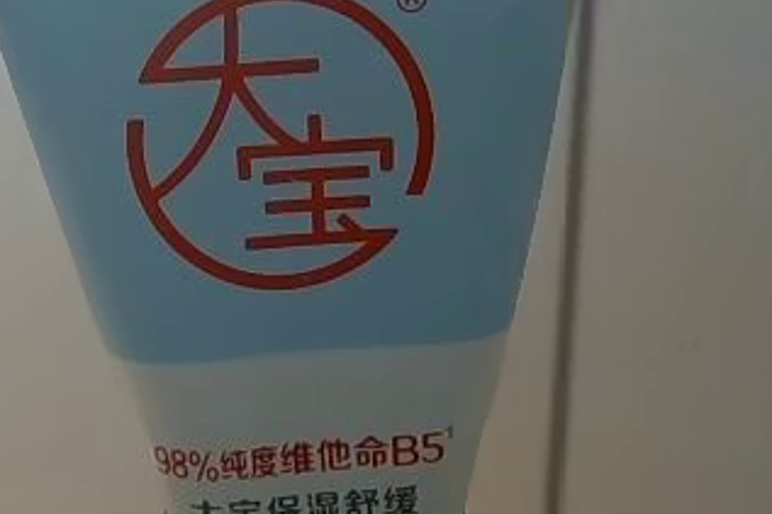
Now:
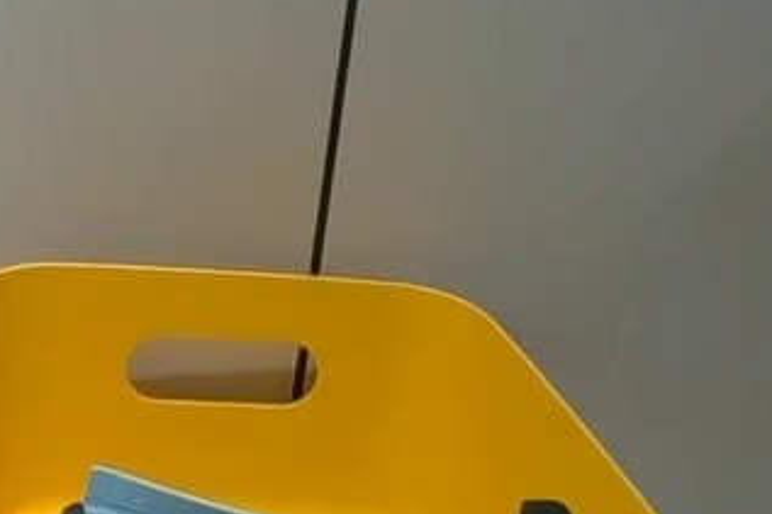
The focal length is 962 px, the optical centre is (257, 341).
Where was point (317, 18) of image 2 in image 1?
[523, 481]
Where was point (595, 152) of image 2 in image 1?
out of view
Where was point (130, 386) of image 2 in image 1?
out of view
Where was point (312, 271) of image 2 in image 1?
out of view
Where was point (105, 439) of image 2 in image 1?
out of view
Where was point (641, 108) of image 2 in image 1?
out of view
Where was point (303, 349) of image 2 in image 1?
out of view
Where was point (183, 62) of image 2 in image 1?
out of view
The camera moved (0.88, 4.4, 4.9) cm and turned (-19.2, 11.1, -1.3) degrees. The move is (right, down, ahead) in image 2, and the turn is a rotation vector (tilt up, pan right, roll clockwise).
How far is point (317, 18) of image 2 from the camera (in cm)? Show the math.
Match in image 1: (523, 481)
Lens distortion: small
With the camera's turn undone = (523, 481) rotated by (19.2, -11.1, 1.3) degrees = (330, 159)
Disparity in y = 159 - 18 = 141 px
Pixels from centre = 159 - 341 = -182 px
Depth = (focal length · move down - pixels from centre · move ahead) / disparity = (962 · 4.4 - (-182) · 4.9) / 141 = (4232.8 - (-891.8)) / 141 = 5124.6 / 141 = 36.3 cm
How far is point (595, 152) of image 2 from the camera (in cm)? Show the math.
Match in image 1: out of view, so can't triangulate
Depth by eye ≈ 38.3 cm
